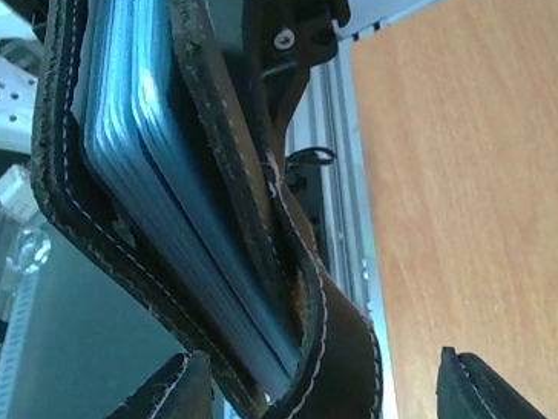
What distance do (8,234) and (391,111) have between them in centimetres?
58.0

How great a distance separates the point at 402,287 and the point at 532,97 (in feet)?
0.689

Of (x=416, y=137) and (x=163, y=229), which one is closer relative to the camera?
(x=163, y=229)

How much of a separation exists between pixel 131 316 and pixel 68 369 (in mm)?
105

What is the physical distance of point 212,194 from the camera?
0.093 meters

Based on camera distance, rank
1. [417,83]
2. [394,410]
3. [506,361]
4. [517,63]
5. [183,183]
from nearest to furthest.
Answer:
1. [183,183]
2. [506,361]
3. [394,410]
4. [517,63]
5. [417,83]

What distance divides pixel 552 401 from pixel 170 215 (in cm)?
40.7

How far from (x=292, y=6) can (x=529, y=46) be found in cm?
44.3

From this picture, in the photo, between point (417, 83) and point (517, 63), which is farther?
point (417, 83)

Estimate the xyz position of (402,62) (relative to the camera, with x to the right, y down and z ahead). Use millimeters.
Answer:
(136, -162, 648)

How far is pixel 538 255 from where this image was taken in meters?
0.466

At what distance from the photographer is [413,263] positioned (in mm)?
531

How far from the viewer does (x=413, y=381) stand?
1.586ft

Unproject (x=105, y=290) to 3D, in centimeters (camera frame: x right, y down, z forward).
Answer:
(-21.2, 9.9, 76.3)

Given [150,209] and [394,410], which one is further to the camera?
[394,410]

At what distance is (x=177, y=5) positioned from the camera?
8.8 cm

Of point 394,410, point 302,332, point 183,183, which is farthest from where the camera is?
point 394,410

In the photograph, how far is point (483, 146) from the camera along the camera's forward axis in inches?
21.22

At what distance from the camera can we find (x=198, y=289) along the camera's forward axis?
0.102 metres

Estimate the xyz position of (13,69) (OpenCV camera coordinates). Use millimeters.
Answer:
(-207, -109, 476)

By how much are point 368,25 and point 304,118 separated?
18.1 centimetres

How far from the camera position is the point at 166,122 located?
8.4 cm

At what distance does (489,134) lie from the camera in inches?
21.31
